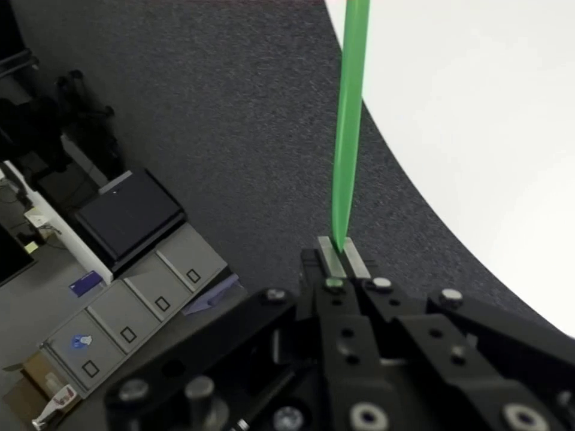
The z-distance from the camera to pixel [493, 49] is 39.4 centimeters.
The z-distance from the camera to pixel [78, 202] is 345.1 centimeters.
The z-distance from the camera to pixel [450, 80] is 43.6 centimeters.
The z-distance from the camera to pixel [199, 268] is 309.9 centimeters.
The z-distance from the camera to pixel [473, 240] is 54.6 centimeters.
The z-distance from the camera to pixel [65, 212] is 277.1 centimeters.
